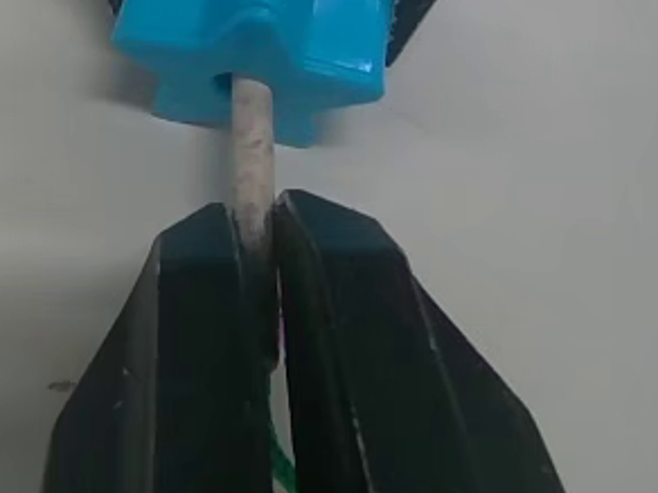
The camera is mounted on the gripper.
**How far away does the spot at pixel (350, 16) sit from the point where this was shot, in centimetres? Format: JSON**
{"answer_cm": 10.7}

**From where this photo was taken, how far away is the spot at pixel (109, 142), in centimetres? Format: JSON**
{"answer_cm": 11.6}

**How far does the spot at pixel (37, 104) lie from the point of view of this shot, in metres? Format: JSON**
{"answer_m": 0.115}

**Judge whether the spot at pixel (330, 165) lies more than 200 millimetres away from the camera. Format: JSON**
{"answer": false}

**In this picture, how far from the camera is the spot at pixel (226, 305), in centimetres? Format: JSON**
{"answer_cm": 7.4}

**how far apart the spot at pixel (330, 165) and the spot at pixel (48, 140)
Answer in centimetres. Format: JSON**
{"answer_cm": 3.8}

